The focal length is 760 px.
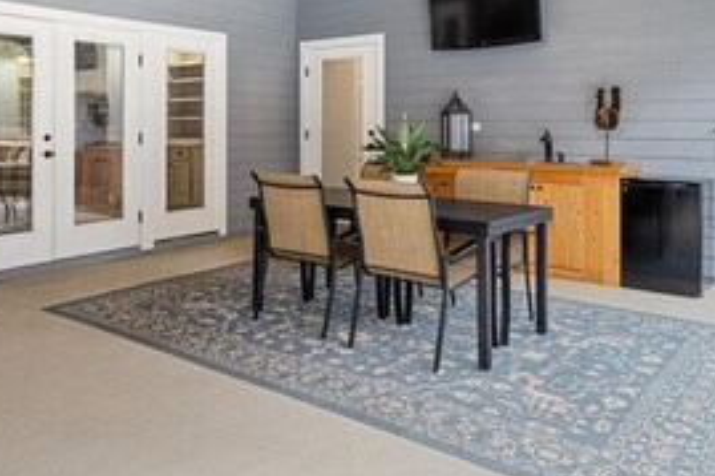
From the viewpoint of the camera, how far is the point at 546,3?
6567 millimetres

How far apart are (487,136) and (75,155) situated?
3603mm

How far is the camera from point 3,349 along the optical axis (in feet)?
12.6

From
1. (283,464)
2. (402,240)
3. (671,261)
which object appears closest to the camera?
(283,464)

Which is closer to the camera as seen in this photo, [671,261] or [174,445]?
[174,445]

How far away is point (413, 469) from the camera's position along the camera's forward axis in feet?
9.39

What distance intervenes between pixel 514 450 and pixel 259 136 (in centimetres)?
527

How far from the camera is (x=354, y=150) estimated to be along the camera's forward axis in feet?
25.7

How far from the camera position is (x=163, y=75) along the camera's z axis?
21.3ft

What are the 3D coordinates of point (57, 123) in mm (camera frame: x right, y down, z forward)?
(-2390, -899, 5617)

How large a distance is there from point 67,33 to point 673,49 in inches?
184

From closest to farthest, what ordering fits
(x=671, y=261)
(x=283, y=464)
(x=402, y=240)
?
(x=283, y=464), (x=402, y=240), (x=671, y=261)

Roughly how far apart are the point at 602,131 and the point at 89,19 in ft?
13.9

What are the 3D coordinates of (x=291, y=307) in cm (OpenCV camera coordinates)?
(-46, 42, 491)

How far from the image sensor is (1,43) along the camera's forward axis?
5.11 m

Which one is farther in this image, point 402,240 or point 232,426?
point 402,240

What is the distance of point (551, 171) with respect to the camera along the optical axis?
19.8 feet

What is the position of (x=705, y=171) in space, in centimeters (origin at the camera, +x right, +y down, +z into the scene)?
(250, -55, 618)

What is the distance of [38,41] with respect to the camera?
5348 mm

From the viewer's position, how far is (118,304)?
4810 millimetres

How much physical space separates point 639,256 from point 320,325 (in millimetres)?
2619

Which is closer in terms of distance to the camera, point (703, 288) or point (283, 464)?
point (283, 464)

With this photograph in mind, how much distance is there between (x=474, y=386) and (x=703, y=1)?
3926 millimetres
